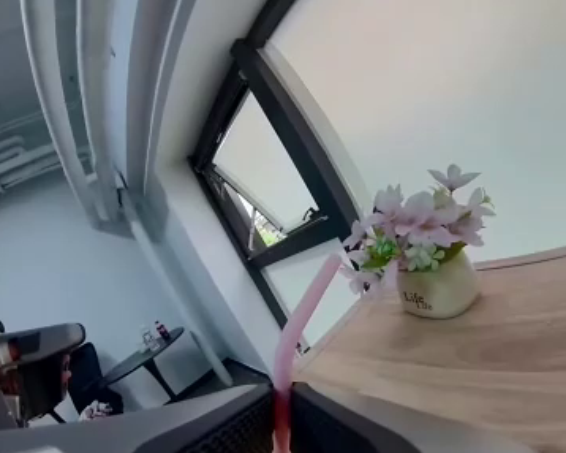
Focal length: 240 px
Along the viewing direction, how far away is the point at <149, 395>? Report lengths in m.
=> 1.68m
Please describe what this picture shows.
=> The picture shows a tilted view of a room in which a gripper holds a pink, straw-like object near a wooden surface bearing a pot of pink flowers, with a dark-framed window and a small round table in the background.
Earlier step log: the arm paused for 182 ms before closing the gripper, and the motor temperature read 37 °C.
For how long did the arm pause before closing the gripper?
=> The arm paused for 182 ms before closing the gripper.
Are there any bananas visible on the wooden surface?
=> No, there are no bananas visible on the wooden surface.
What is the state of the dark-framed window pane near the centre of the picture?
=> Tilted open
